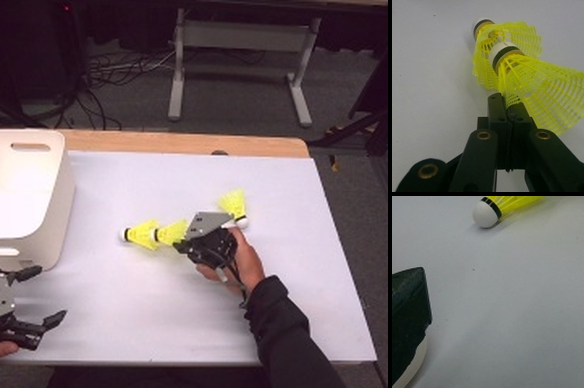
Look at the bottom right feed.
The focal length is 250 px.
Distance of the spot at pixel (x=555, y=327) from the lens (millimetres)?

155 mm

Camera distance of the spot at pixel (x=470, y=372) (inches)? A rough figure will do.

6 in

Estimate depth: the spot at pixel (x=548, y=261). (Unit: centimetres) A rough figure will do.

20 cm

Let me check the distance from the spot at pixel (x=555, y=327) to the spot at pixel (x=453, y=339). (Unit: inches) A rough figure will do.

3 in

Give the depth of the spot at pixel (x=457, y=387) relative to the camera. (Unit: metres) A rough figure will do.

0.14 m

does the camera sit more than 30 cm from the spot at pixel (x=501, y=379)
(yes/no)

no

